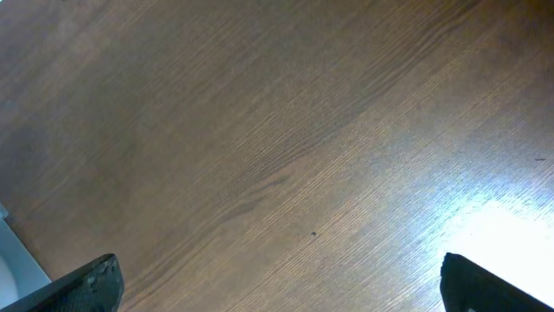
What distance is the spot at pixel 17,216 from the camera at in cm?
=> ~39.4 cm
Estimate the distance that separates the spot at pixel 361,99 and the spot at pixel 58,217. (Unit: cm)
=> ~39.7 cm
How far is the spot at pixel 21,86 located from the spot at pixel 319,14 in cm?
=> ~39.0 cm
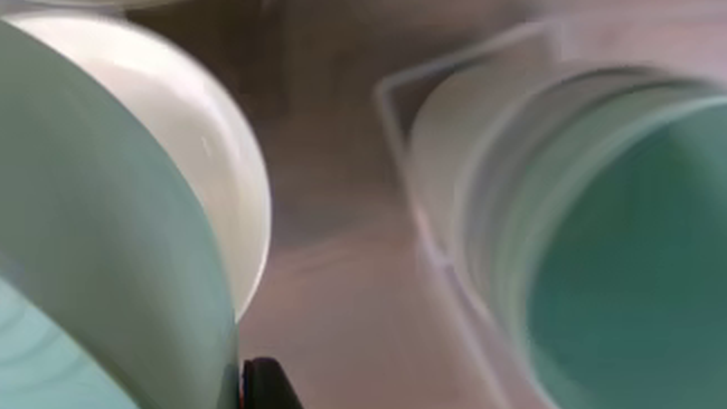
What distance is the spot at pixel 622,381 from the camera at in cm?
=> ~17.7 cm
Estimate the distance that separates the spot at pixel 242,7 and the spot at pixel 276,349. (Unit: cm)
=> ~13.4 cm
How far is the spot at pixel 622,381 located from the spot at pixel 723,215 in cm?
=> ~4.4 cm
